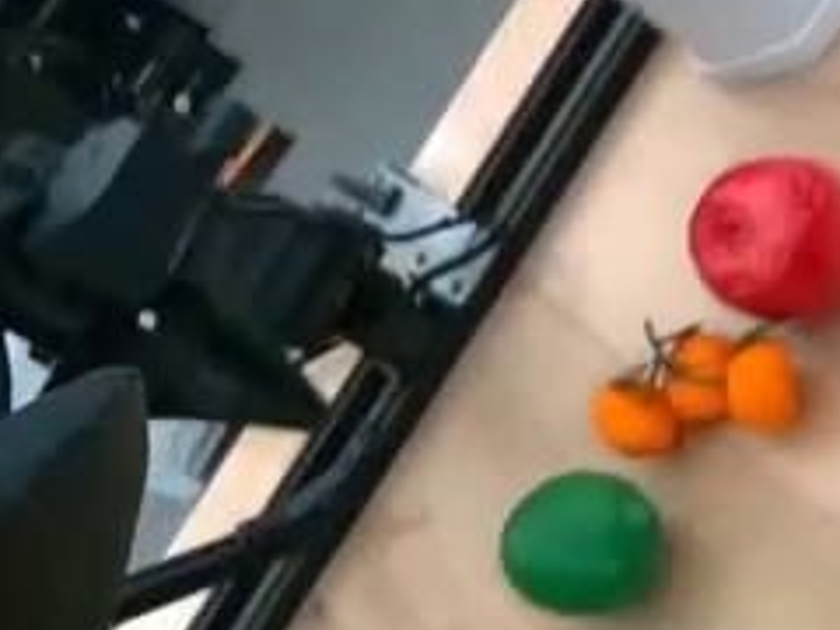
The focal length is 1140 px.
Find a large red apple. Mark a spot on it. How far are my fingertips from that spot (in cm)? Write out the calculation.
Where the fingertips would meet: at (534, 410), depth ≈ 10.9 cm
Large red apple: at (775, 229), depth ≈ 50.2 cm
Forward = object depth − fingertip depth = 50.2 − 10.9 = 39.3 cm
Right of the fingertips ≈ 14.5 cm
Down from the fingertips ≈ -1.3 cm
Distance = √(forward² + right² + down²) = √(39.3² + 14.5² + (-1.3)²) = 41.9 cm
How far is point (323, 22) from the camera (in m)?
3.312
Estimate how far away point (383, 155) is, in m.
2.687
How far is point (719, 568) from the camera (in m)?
0.523
